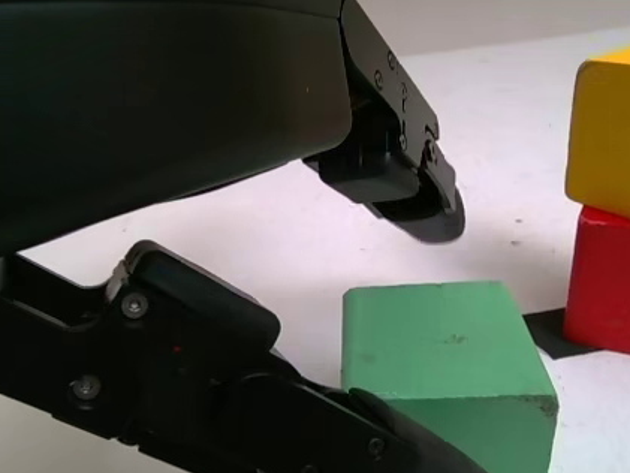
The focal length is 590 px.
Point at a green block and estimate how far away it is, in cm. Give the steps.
Position in the image: (445, 352)
Edges: (365, 289), (553, 440)
Size in pixels = √((553 − 365)² + (440 − 289)²) = 241 px
Physical size ≈ 5.8 cm
Depth = focal length × physical size / size in pixels = 590 × 5.8 / 241 = 14.2 cm
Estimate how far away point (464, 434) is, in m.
0.128
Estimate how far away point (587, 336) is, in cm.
20.0
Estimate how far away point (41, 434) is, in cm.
19.1
